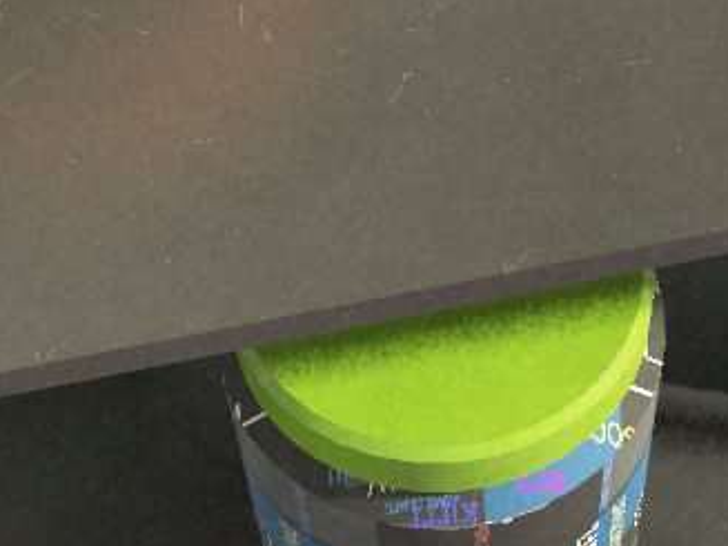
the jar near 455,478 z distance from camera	331 mm.
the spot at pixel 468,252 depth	229 mm.
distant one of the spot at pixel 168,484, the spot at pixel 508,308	The spot at pixel 168,484.
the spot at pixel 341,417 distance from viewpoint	330 mm.
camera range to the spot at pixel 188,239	233 mm.
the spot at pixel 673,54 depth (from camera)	243 mm.
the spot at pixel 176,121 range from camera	242 mm.
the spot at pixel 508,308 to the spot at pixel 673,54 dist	102 mm.
